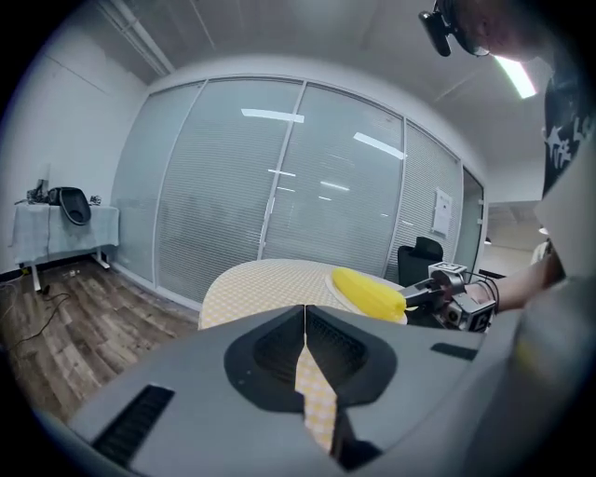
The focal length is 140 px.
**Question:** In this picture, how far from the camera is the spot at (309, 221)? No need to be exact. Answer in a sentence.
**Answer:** The spot at (309, 221) sits 42 in from the camera.

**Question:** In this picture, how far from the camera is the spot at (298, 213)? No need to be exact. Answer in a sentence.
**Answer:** The spot at (298, 213) sits 41 in from the camera.

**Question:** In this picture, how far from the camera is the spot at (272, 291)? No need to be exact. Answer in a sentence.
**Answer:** The spot at (272, 291) sits 17 in from the camera.

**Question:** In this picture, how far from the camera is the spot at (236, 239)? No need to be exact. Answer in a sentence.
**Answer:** The spot at (236, 239) sits 41 in from the camera.

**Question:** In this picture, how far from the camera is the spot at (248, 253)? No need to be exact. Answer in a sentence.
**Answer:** The spot at (248, 253) sits 42 in from the camera.

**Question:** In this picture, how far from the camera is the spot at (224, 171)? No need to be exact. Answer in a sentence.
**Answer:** The spot at (224, 171) sits 38 in from the camera.

